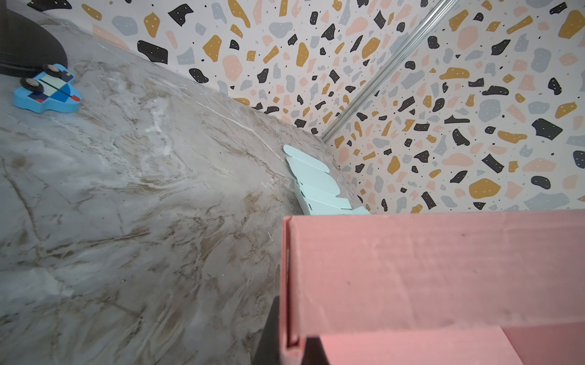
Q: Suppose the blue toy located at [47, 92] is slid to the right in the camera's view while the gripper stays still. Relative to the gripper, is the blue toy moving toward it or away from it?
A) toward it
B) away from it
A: A
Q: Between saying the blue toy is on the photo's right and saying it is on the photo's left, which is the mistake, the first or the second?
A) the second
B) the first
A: B
